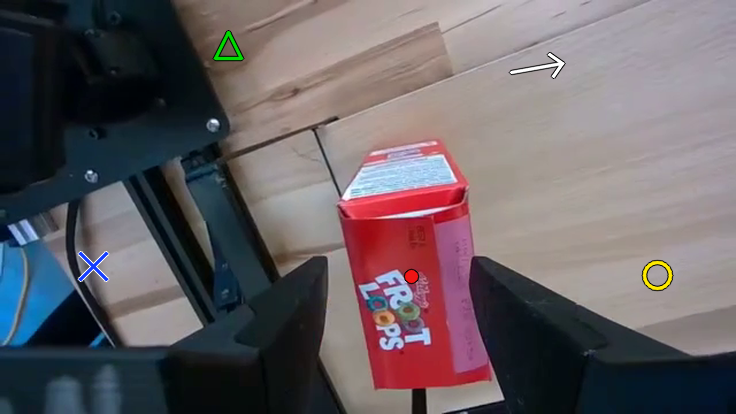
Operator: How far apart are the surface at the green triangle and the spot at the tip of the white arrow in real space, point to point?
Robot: 22.0 cm
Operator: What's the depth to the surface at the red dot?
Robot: 11.3 cm
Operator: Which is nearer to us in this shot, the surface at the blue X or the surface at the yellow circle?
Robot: The surface at the yellow circle
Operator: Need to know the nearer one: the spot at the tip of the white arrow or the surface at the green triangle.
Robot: The spot at the tip of the white arrow
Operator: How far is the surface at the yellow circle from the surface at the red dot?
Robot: 22.2 cm
